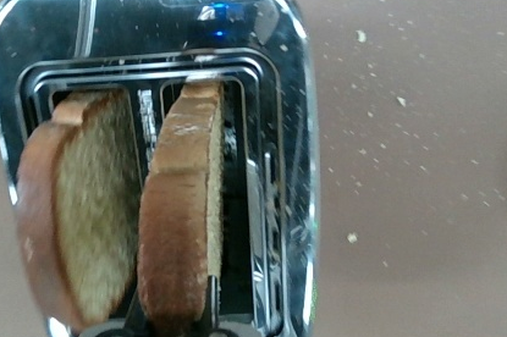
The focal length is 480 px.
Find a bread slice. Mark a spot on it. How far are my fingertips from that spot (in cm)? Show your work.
Where the fingertips would meet: at (177, 302), depth ~ 16.4 cm
Bread slice: at (78, 184), depth ~ 20.2 cm
Forward = object depth - fingertip depth = 20.2 - 16.4 = 3.8 cm
Right of the fingertips ~ -4.4 cm
Down from the fingertips ~ -3.6 cm
Distance = sqrt(forward**2 + right**2 + down**2) = sqrt(3.8**2 + (-4.4)**2 + (-3.6)**2) = 6.8 cm
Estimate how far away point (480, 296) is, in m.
0.45
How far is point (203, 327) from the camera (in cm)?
12.5
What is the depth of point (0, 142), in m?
0.23
